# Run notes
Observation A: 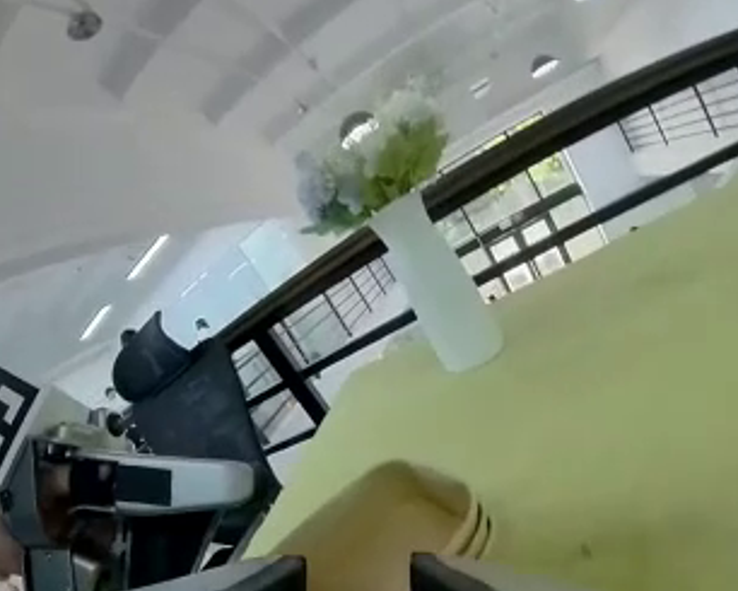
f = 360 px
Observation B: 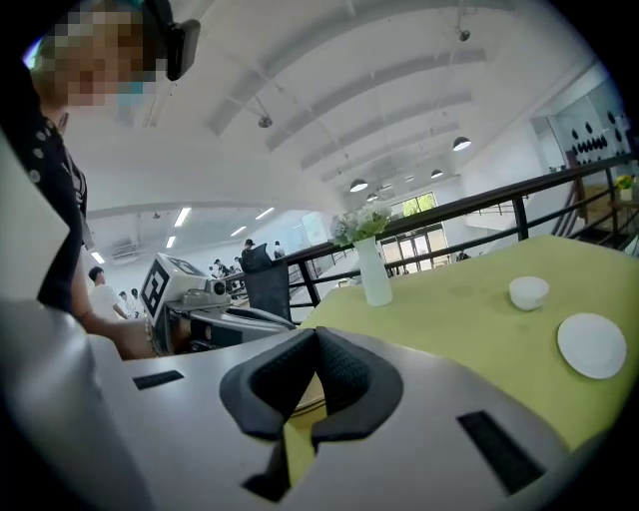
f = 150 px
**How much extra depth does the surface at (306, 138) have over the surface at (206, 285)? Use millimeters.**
3032

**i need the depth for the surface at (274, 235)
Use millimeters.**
5768

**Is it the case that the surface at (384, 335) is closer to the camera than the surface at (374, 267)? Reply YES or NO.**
YES

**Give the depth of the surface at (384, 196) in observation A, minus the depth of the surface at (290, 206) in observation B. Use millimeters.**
-3372

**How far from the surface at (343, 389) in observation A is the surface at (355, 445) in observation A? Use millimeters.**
249

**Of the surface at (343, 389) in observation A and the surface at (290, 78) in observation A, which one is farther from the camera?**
surface at (290, 78) in observation A

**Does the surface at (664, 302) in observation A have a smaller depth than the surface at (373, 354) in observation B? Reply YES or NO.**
NO

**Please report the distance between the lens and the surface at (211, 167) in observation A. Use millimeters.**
4044

